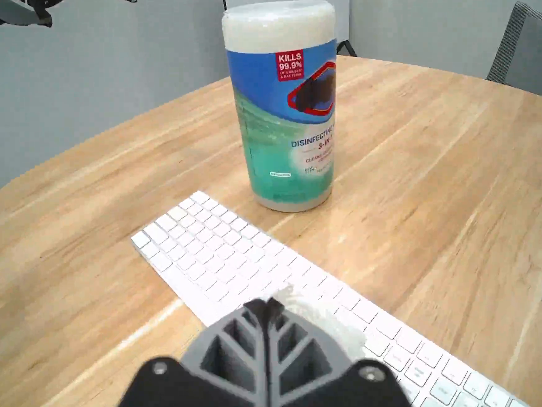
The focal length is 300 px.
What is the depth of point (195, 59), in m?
1.904
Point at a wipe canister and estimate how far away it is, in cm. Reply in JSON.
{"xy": [280, 46], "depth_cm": 23.8}
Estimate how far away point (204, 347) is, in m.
0.083
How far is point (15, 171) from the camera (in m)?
1.502
